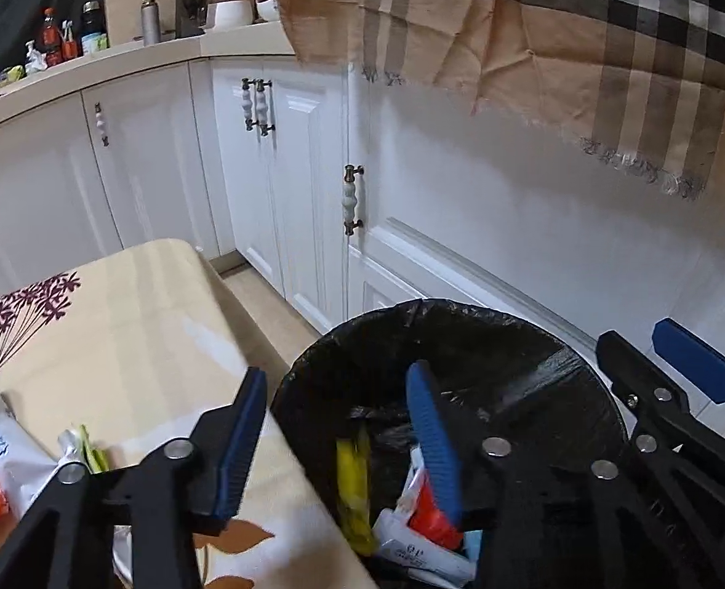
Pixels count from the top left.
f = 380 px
Looking through the camera, the spot at (331, 416) is about 31.2 centimetres away.
The camera sees the spot at (562, 181) at a depth of 32.1 centimetres.
The actual distance between the spot at (73, 291) and the spot at (408, 175) is close to 41.1 centimetres.
The distance from the camera to the spot at (408, 175) is 48.1 centimetres.
The estimated depth of the spot at (375, 79) from the camera is 37.2 centimetres.
Weighing the spot at (147, 240) against the spot at (517, 311) for camera distance, the nearer is the spot at (517, 311).
The camera sees the spot at (73, 291) at a depth of 22.5 centimetres.
